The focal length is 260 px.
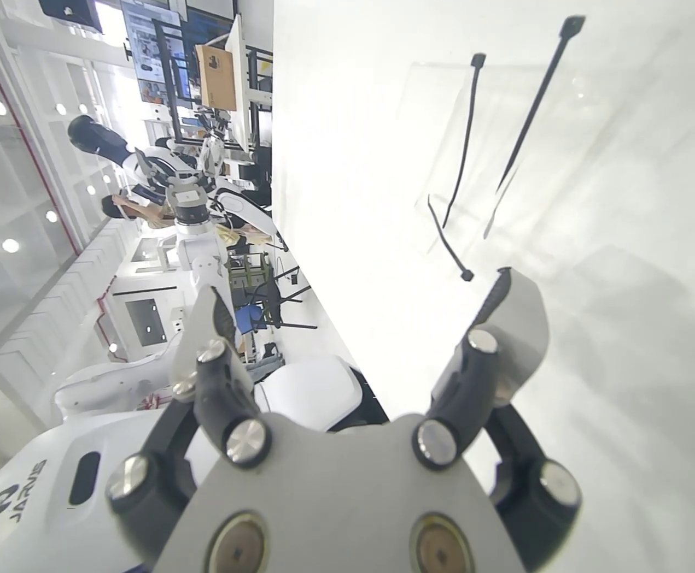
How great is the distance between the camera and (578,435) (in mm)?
126

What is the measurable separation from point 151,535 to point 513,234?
0.18m

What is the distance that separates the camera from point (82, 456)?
1.251 feet

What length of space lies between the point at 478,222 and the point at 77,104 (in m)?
6.49

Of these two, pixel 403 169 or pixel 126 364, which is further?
pixel 126 364

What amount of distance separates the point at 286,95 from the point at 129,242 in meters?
6.33

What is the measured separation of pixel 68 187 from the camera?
4.22 m

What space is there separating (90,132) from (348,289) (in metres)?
2.03

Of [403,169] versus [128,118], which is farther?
[128,118]

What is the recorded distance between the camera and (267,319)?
95.35 inches

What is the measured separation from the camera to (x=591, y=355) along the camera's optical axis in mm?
118

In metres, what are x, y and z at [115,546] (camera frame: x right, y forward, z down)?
(-0.291, 0.321, 0.327)

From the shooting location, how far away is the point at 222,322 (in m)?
0.10

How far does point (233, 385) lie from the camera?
0.08m

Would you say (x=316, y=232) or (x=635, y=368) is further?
(x=316, y=232)

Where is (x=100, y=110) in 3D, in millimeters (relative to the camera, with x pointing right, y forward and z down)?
(-4148, 3999, -2973)

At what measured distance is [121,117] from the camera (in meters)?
4.01

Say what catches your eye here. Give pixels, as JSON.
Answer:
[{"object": "faint clear sheet", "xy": [570, 160]}, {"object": "shorter zip tie", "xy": [467, 275]}]
